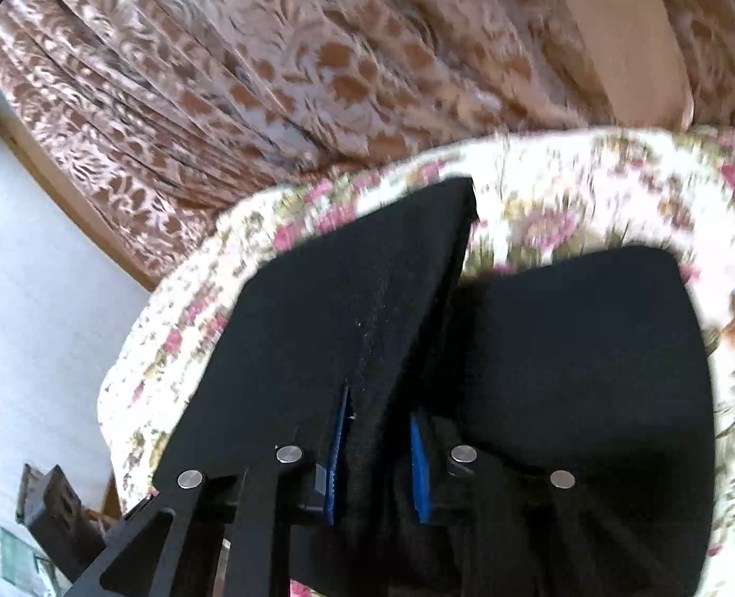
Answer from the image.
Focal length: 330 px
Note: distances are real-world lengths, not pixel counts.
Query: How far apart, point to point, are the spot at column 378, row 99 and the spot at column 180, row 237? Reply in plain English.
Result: About 0.586 m apart.
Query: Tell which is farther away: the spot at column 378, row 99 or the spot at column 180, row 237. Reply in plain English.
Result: That would be the spot at column 180, row 237.
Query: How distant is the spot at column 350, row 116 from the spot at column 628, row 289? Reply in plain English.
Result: My estimate is 0.400 m.
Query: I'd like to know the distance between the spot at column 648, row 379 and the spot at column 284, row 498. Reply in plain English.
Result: It comes to 0.129 m.
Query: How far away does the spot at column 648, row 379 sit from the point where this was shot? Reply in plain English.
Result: That's 0.086 m.
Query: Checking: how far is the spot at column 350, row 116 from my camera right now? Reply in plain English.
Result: It's 0.395 m away.
